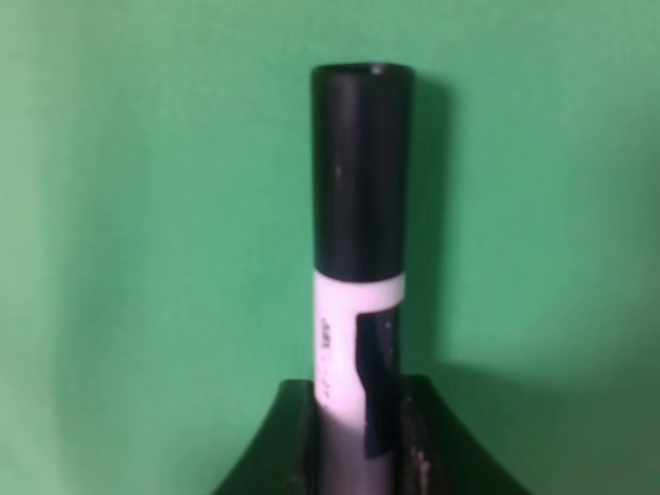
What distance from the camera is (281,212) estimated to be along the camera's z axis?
11.8cm

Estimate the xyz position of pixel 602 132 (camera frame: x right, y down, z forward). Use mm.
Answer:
(48, -21, 111)

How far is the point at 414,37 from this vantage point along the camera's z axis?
0.105 meters

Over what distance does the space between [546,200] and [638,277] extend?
0.025 m

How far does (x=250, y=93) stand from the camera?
11.0cm

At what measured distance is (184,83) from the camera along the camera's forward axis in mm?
109

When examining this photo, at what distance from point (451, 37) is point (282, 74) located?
29mm

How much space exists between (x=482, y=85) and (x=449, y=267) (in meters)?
0.035

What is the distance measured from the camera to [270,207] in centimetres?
11.8

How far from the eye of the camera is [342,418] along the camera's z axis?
0.350ft

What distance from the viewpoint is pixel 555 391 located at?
13.2 centimetres

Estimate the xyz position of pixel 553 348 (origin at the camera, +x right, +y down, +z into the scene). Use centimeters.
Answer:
(4.6, 2.0, 12.8)

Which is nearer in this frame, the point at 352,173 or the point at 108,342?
the point at 352,173

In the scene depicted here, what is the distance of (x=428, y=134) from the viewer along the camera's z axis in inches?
4.39

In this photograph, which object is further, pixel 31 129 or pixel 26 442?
pixel 26 442

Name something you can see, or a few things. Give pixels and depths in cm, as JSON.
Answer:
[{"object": "pen", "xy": [361, 206], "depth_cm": 9.7}]

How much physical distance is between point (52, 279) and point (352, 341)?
0.210 feet
